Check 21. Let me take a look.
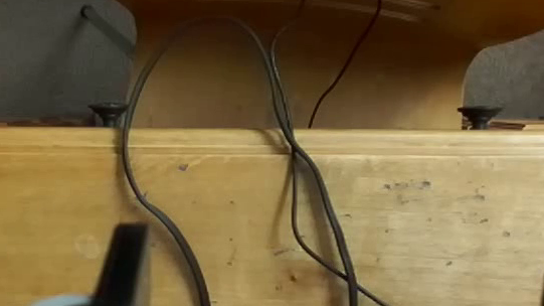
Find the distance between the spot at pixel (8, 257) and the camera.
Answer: 0.436 m
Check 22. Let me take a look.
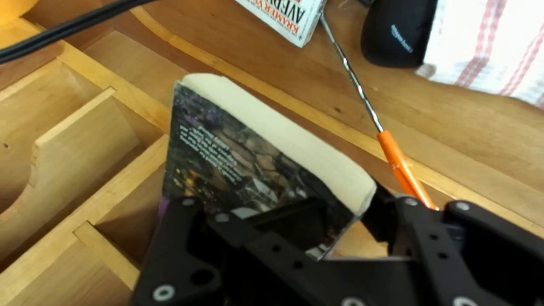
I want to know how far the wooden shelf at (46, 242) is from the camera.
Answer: 0.176 m
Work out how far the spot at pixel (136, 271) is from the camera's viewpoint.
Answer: 0.170 m
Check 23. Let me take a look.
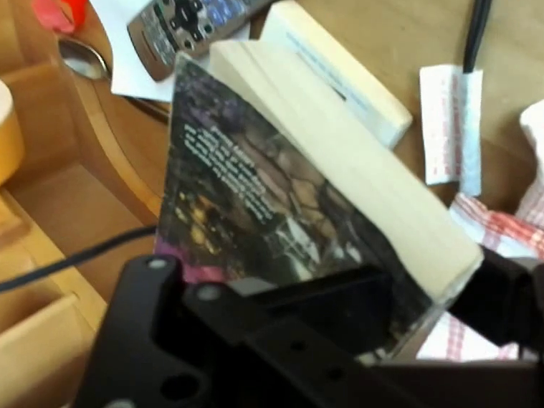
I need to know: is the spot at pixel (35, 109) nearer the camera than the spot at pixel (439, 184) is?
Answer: No
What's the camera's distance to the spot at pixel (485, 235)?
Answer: 0.268 m
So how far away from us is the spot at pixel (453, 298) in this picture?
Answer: 0.138 m
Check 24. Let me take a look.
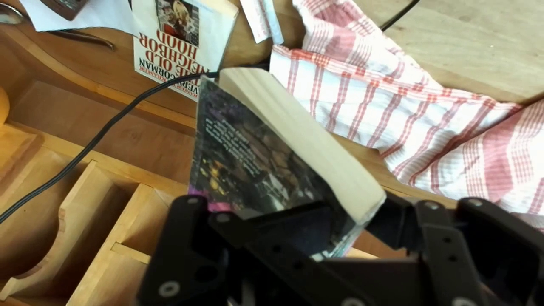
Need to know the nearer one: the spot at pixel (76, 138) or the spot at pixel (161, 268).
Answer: The spot at pixel (161, 268)
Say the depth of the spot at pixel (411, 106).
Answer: 0.330 m
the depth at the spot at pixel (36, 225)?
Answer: 0.422 m
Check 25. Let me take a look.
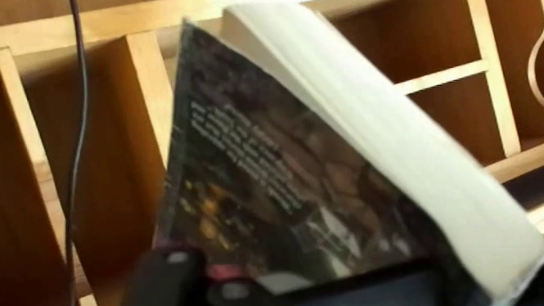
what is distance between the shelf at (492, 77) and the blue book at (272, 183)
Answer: 0.365 m
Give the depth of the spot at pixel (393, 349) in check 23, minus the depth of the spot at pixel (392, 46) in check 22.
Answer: -0.072 m
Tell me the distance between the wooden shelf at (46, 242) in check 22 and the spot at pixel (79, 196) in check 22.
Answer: 0.096 m
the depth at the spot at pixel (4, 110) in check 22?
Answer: 0.246 m
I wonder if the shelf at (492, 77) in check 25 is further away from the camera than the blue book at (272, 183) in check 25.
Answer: Yes
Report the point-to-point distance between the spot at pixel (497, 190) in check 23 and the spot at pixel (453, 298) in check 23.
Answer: 0.150 m
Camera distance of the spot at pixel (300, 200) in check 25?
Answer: 0.164 m
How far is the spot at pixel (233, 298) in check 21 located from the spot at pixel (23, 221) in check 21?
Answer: 0.136 m
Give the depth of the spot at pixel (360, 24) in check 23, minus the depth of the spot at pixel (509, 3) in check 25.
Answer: -0.238 m
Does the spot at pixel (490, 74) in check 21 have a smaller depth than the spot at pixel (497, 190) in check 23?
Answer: No
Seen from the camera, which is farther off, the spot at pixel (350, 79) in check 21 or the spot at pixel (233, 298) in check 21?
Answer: The spot at pixel (350, 79) in check 21
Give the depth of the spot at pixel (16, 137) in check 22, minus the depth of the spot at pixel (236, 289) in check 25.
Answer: 0.148 m
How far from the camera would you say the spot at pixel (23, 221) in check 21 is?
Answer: 0.436 m
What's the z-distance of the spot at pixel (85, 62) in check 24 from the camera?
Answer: 0.503 m
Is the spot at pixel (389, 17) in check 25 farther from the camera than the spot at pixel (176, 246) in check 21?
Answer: Yes
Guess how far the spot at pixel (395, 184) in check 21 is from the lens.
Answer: 0.451 m
